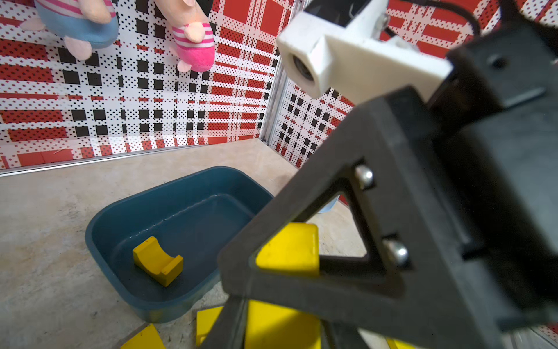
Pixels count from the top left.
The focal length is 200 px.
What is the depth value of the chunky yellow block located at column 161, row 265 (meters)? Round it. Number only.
0.26
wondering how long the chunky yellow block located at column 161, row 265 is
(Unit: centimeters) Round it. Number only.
6
